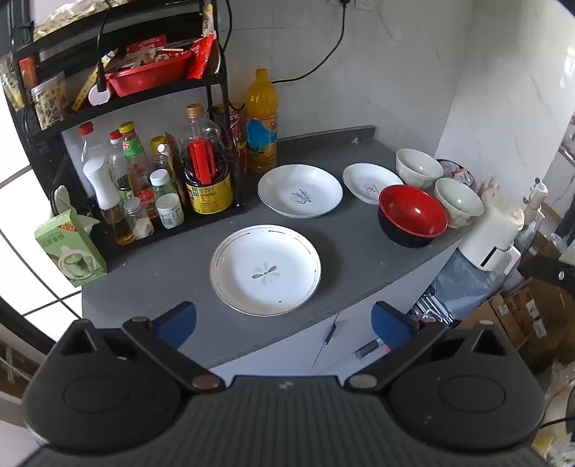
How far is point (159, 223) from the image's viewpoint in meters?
0.558

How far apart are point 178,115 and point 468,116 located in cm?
121.2

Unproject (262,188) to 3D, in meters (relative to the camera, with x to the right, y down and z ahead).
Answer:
(-0.049, -0.125, 0.625)

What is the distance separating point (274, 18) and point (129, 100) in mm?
403

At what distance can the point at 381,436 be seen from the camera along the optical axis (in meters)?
0.040

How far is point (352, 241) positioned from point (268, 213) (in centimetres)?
19.6

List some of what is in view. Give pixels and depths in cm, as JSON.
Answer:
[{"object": "small plate", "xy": [370, 183], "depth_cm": 69.7}, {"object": "flower-marked plate", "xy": [265, 269], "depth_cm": 50.0}, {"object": "orange bottle", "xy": [261, 121], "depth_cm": 59.5}, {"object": "red bowl", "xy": [412, 213], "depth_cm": 58.6}, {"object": "wider plate", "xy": [300, 190], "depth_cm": 66.1}]

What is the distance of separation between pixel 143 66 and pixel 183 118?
0.246 m

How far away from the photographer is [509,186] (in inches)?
34.30

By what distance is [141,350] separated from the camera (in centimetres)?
7.2

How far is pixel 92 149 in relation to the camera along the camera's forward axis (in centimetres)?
45.0

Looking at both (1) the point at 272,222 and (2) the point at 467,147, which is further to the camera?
(2) the point at 467,147

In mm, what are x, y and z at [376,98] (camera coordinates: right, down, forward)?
(321, -493, 797)

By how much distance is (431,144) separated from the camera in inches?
44.80

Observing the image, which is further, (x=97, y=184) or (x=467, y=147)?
(x=467, y=147)

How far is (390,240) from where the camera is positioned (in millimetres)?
564

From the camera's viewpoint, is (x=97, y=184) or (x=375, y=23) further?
(x=375, y=23)

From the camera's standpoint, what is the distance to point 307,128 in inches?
30.44
